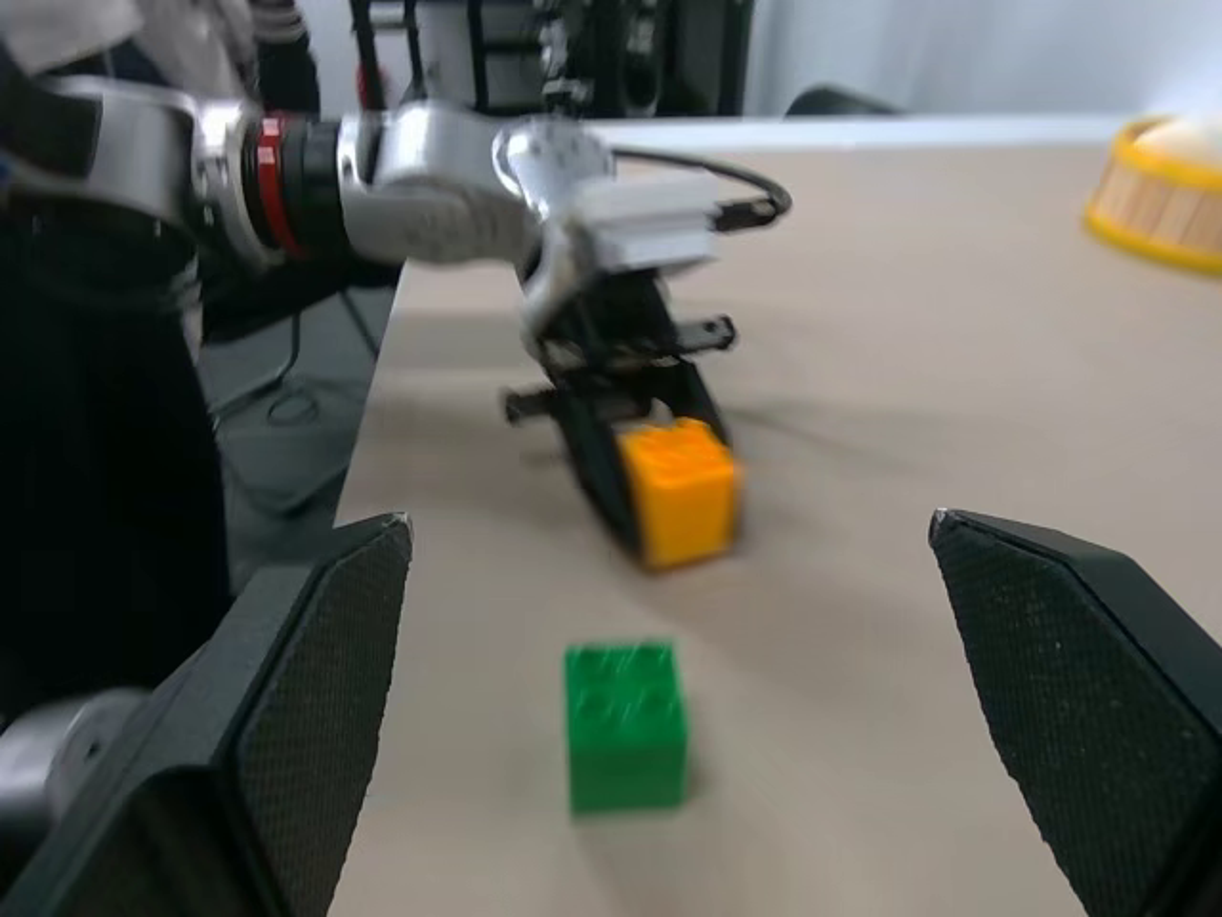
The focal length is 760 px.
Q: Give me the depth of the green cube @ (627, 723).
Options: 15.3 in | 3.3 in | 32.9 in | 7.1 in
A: 7.1 in
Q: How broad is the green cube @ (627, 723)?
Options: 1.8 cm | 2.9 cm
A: 2.9 cm
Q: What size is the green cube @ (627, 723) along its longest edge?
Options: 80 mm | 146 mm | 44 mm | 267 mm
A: 44 mm
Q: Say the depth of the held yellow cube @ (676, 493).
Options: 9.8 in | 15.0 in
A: 9.8 in
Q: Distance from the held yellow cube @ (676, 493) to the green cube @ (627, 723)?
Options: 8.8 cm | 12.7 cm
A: 8.8 cm
